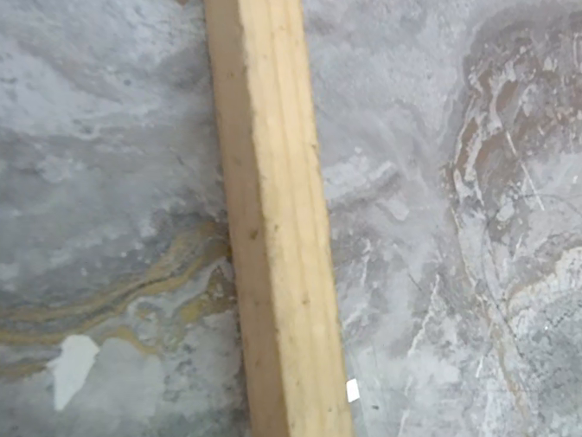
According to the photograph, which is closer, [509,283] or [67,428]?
[67,428]

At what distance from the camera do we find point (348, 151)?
15.2 cm

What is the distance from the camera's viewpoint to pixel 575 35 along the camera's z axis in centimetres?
20.2

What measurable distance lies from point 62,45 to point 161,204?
0.034 m

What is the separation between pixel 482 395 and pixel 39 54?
129 millimetres

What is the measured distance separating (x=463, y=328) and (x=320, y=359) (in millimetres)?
57

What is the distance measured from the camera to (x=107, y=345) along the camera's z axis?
12.1cm

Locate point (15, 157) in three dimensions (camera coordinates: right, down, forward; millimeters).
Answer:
(-49, -10, 122)

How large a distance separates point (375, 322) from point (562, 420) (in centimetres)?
7.3

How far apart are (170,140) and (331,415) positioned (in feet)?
0.212

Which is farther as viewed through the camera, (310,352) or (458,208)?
(458,208)

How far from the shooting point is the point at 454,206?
163 mm

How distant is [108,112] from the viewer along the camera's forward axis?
13.1cm

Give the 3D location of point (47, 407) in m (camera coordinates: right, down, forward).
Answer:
(-0.043, 0.033, 0.115)

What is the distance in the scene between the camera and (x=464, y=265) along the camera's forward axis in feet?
0.527

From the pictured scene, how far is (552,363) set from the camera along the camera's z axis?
0.549 ft

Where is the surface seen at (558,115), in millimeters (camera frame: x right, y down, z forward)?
(92, -33, 189)

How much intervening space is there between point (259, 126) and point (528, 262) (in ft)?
0.322

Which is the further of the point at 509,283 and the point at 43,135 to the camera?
the point at 509,283

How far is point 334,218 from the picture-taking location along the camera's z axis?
0.146 meters

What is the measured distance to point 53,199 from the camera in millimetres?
123
